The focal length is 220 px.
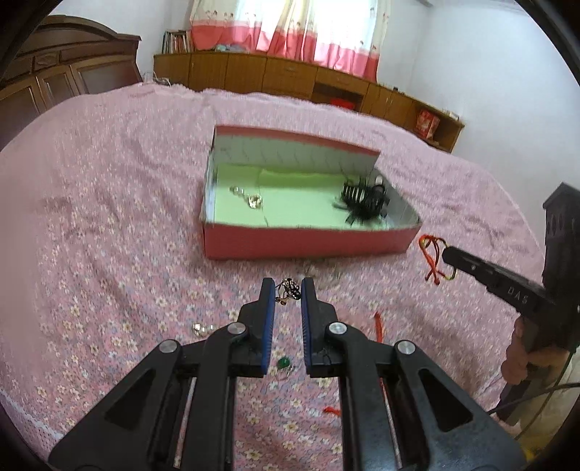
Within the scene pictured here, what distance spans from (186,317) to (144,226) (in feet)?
0.414

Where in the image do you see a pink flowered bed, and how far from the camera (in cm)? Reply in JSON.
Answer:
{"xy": [108, 225], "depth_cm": 21.0}

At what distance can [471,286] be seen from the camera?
25.0 centimetres

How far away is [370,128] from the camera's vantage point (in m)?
0.671

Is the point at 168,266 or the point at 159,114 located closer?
the point at 168,266

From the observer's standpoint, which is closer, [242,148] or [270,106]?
[242,148]

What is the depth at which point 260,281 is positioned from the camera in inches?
8.38

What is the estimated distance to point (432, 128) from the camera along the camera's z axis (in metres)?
1.705

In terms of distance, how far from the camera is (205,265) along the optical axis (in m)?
0.210

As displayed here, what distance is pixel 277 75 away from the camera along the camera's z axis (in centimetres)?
177.7

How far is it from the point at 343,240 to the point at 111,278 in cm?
24.2

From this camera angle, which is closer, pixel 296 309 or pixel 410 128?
pixel 296 309

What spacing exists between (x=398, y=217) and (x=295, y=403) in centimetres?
29.4

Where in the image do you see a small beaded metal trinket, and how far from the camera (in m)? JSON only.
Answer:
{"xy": [289, 288], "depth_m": 0.122}

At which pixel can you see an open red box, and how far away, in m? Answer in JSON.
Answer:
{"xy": [308, 242], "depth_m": 0.220}

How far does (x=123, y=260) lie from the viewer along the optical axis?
0.184 m

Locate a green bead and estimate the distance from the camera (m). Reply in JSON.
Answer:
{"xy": [284, 361], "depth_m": 0.161}

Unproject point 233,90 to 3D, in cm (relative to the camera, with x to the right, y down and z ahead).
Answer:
(-50.6, -137.2, 181.1)

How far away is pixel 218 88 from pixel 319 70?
1.012 meters

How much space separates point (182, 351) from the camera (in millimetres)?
62

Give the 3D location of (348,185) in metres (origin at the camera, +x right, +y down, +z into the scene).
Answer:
(0.100, -0.073, 0.339)
